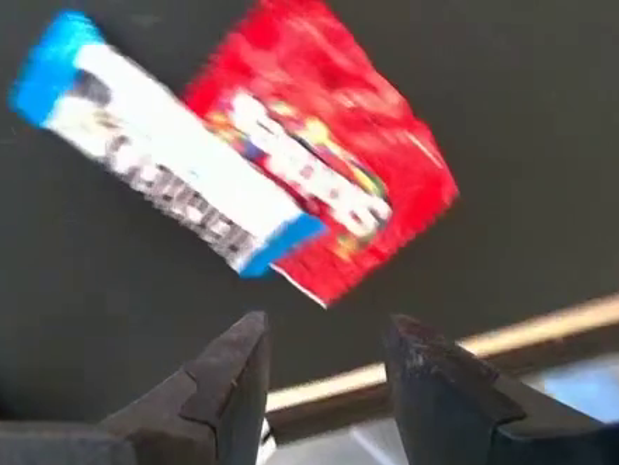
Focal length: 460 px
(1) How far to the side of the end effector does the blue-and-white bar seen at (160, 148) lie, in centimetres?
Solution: 4.9cm left.
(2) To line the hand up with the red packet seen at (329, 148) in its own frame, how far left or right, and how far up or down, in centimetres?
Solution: 0.2cm right; 3.9cm up.
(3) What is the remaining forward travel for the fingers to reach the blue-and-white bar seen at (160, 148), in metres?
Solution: Around 0.041m.
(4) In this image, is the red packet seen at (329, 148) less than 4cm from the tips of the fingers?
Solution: No.
